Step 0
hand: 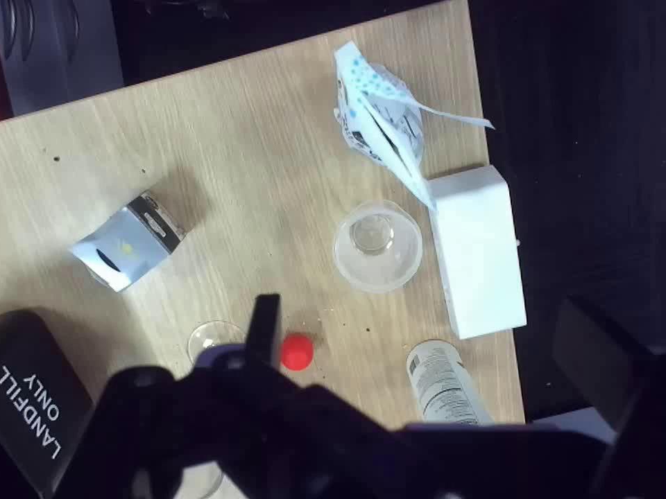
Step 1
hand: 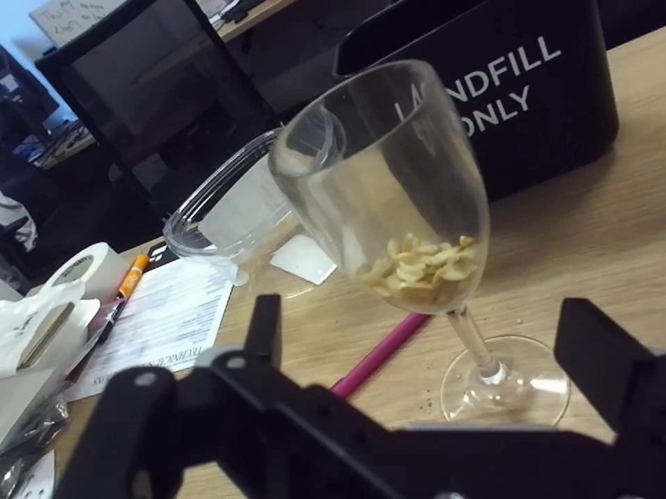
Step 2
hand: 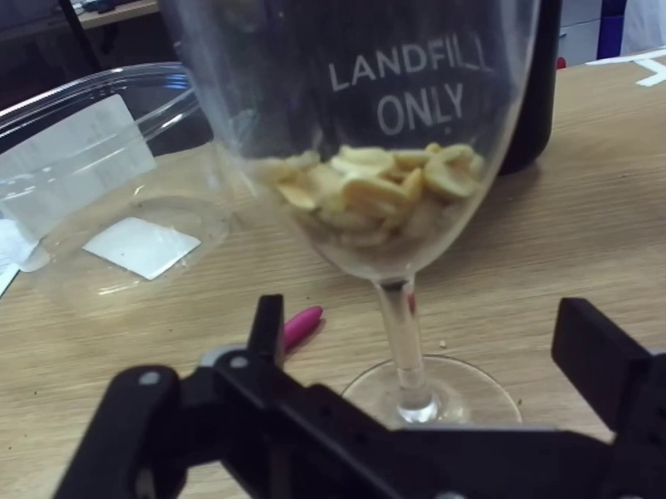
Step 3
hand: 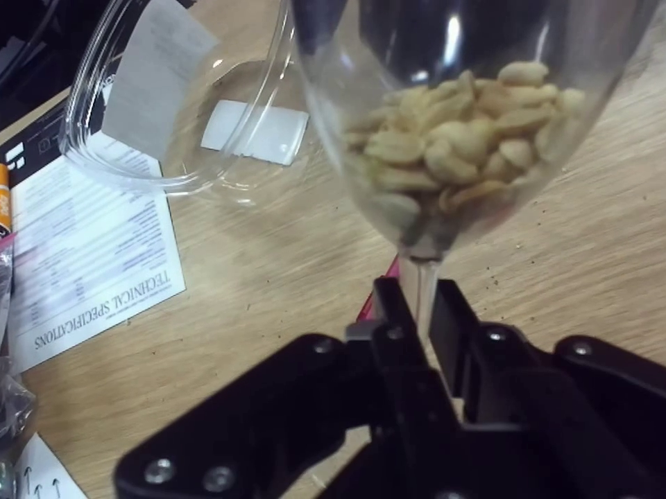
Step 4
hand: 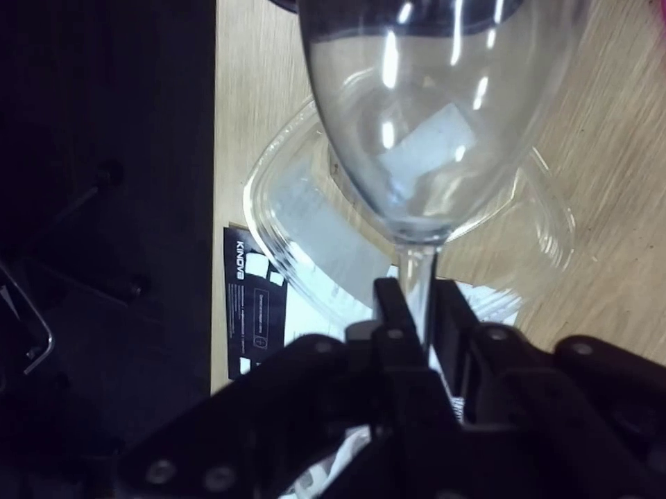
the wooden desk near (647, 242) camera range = 40 cm.
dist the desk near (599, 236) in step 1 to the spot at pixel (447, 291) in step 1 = 21 cm.
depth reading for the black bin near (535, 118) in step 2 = 33 cm.
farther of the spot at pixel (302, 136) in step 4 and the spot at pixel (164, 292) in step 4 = The spot at pixel (164, 292) in step 4.
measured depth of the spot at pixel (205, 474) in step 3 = 8 cm.
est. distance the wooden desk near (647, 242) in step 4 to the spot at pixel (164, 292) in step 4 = 186 cm.
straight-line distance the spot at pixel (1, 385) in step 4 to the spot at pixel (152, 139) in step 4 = 85 cm.
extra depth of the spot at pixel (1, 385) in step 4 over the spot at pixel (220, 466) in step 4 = 130 cm.
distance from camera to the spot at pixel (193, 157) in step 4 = 165 cm.
